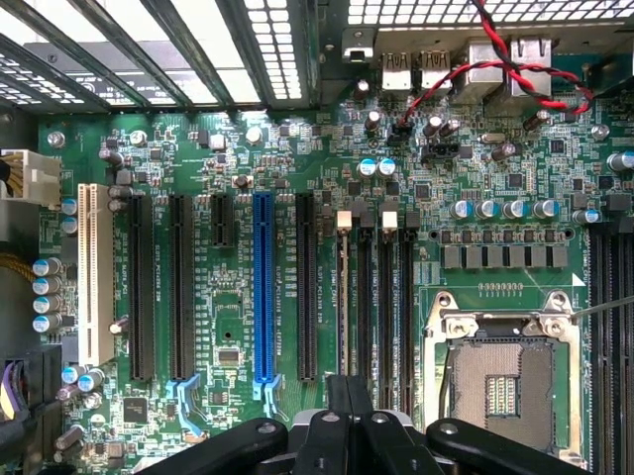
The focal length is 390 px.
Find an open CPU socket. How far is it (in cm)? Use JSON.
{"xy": [505, 376], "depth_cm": 19.1}
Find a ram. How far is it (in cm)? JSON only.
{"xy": [342, 298], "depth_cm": 19.2}
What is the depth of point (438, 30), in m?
0.157
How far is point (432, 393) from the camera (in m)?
0.191
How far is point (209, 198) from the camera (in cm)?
19.5
